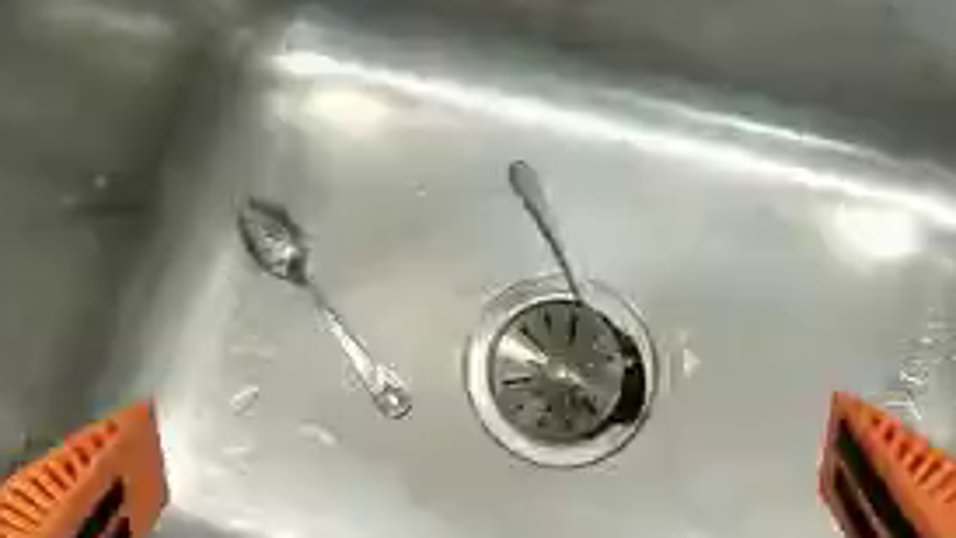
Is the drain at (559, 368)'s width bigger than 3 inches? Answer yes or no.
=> yes
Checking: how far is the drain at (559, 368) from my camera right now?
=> It's 497 millimetres away.
